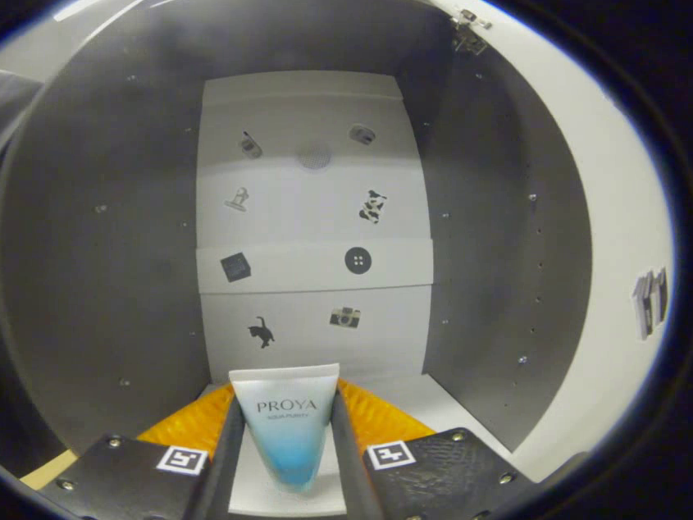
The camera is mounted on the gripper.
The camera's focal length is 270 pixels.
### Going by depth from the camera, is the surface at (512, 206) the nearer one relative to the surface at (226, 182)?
Yes

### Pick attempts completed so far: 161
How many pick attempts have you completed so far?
161 pick attempts

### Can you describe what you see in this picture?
I see my gripper with orange-yellow parts and black-and-white markers around a cosmetic tube, in front of a white panel with small pictures on it, between dark grey walls.

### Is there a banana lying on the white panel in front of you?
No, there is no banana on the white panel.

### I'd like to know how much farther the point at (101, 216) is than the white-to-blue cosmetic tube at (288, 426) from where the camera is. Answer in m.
0.026

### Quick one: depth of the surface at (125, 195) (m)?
0.162

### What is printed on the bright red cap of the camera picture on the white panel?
The camera picture on the white panel has no bright red cap; it is in greyish tones.

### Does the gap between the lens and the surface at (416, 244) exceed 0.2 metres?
Yes

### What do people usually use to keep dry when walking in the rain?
An umbrella

